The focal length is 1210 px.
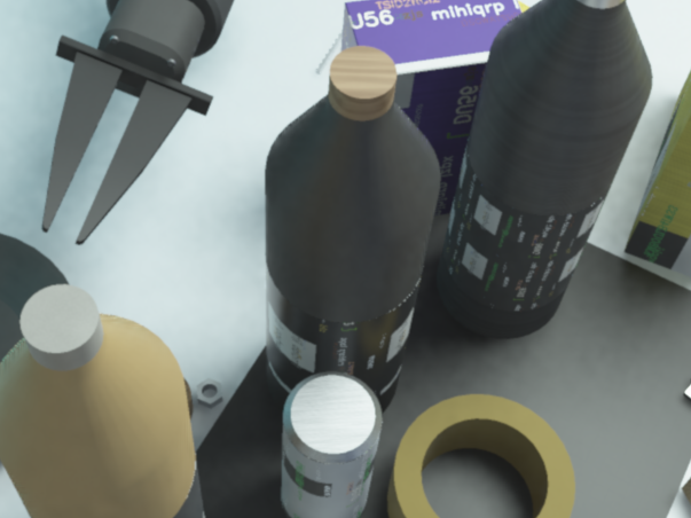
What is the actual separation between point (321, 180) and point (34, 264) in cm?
32.0

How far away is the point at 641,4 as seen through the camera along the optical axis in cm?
98.6

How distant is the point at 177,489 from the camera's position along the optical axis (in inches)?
22.36

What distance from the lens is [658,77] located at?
948mm

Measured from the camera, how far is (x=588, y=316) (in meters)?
0.834

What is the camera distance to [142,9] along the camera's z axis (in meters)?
0.689

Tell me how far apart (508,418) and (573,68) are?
237 mm

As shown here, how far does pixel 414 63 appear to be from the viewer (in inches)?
28.42

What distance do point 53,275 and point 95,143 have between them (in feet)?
0.412

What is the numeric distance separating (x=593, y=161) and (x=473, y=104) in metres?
0.134

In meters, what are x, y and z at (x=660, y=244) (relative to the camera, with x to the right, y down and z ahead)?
(0.218, -0.010, 0.838)

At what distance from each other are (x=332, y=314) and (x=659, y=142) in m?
0.386

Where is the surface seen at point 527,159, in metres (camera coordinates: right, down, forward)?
(0.098, -0.053, 0.650)

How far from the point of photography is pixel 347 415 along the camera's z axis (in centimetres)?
64.2

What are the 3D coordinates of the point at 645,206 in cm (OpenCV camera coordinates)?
(20.1, -3.5, 81.2)

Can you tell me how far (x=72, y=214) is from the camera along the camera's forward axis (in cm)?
85.5

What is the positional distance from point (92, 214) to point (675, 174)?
0.375m

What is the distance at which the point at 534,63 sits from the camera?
0.613m
